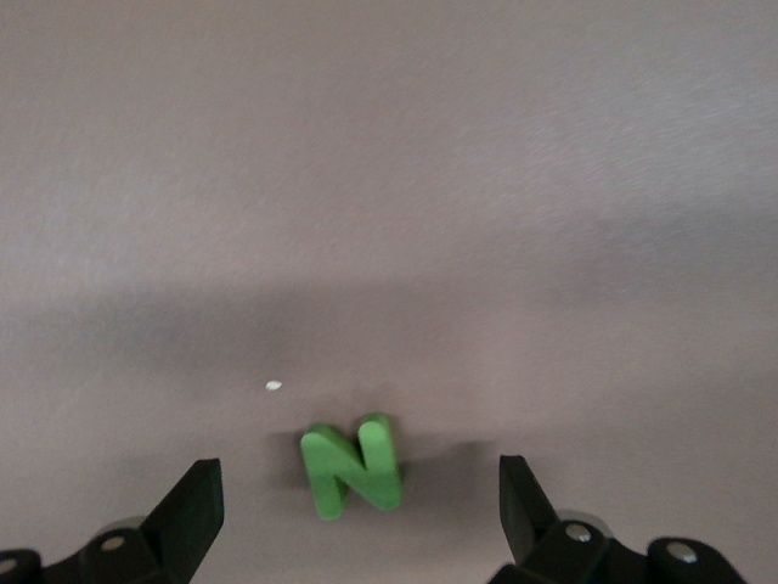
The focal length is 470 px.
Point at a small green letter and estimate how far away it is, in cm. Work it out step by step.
Location: (336, 467)
Endpoints: (308, 475), (395, 459)
Apparent size = sqrt((395 - 308)^2 + (475 - 459)^2) = 88 px
Real size ≈ 3.1 cm
Depth = focal length * real size / apparent size = 470 * 3.1 / 88 = 16.6 cm
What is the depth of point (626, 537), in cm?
16.3
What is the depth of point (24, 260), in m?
0.17
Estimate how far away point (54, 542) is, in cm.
18.0
